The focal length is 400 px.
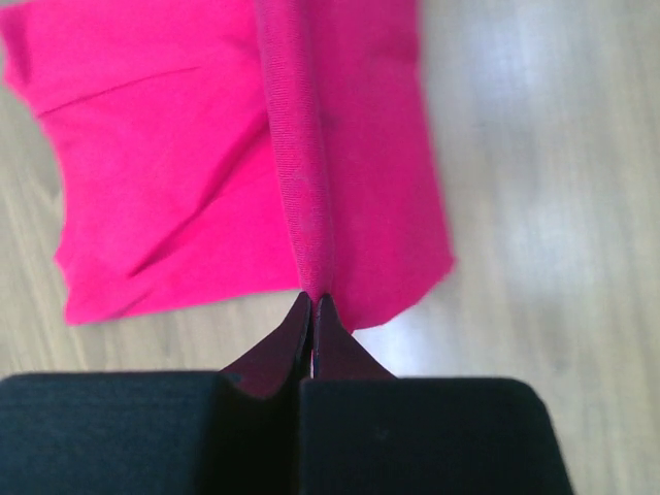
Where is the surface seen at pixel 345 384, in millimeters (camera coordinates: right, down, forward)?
(1, 11, 34)

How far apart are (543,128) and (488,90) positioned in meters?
0.043

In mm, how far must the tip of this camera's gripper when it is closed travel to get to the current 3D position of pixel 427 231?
140

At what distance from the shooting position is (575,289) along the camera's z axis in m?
0.263

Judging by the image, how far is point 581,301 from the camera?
0.862 feet

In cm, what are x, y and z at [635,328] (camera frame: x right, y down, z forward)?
(19.6, 4.9, 25.8)

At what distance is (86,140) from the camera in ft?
1.004

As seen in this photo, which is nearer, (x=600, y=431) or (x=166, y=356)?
(x=600, y=431)

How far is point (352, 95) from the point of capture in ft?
0.814

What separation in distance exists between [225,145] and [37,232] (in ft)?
0.628

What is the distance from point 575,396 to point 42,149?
1.457 ft

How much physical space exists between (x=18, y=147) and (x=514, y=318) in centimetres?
41.0

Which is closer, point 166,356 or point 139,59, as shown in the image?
point 139,59

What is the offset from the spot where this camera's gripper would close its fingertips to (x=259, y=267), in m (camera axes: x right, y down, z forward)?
(-0.048, -0.006, 0.145)

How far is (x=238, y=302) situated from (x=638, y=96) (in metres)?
0.298

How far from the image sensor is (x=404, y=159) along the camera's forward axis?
0.262 m

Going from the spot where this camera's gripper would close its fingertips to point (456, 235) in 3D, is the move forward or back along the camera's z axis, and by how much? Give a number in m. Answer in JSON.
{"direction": "forward", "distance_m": 0.123}

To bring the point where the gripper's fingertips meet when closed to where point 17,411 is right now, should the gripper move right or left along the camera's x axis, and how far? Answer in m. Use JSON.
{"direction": "left", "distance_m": 0.019}

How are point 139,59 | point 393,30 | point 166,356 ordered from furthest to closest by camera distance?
point 166,356 > point 139,59 > point 393,30

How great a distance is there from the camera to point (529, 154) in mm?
259

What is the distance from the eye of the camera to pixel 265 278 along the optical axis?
29.4cm

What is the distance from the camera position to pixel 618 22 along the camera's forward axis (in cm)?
23.9

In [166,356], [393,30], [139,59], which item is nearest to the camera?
[393,30]

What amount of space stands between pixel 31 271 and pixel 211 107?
0.219 metres

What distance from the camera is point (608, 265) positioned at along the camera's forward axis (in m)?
0.257

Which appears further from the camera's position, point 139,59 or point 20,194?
point 20,194

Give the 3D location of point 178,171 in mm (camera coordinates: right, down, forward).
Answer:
(-112, -59, 293)
